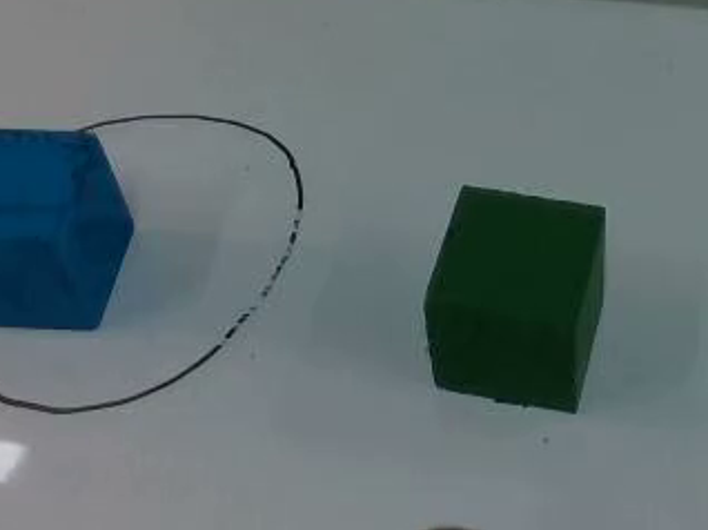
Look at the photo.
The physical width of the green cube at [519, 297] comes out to 2.2 inches.
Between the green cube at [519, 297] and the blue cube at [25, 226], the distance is 6.3 inches.
